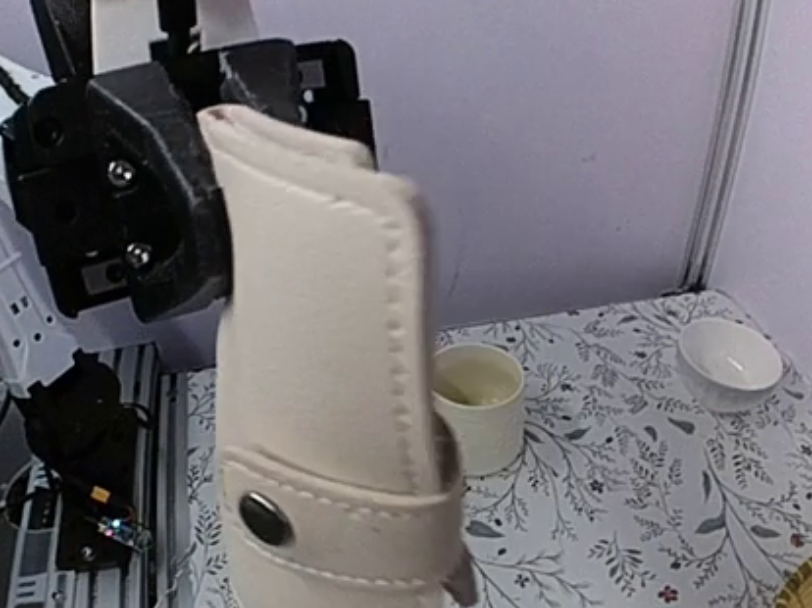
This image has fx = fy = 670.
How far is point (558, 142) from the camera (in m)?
0.735
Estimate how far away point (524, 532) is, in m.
0.561
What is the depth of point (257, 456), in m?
0.096
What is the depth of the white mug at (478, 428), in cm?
61.4
